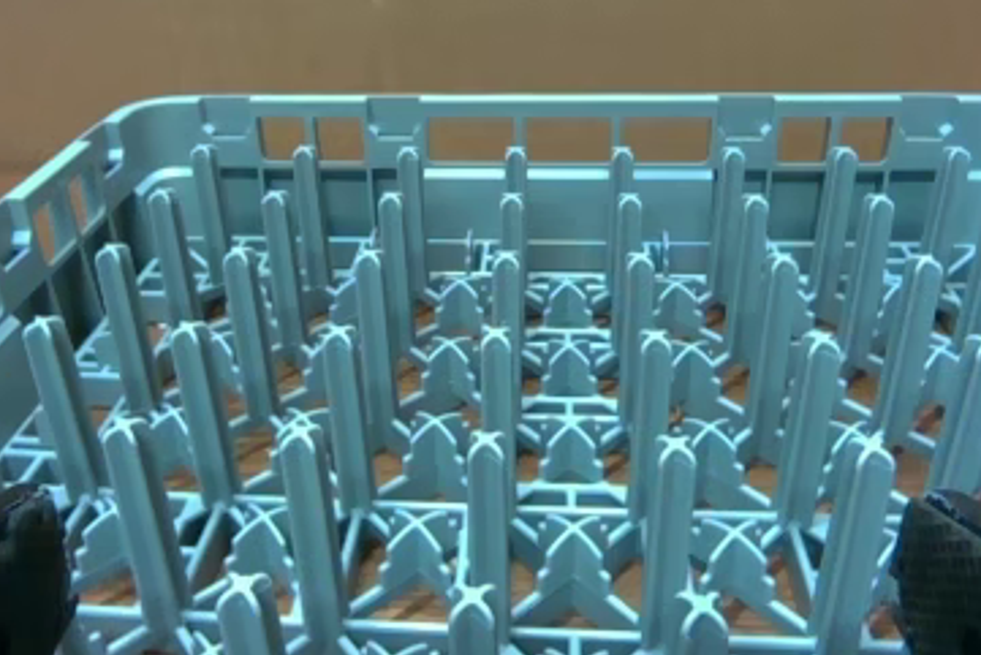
Q: What side-to-side motion aligns the claw with the grey dish rack at (558, 392) in meters? No need to be exact. Return JSON. Count right as positive.
A: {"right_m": 0.03}
Q: The grey dish rack at (558, 392) — how far ahead of the fingertips along the approach axis in meters? No need to be exact. Return JSON.
A: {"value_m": 0.25}
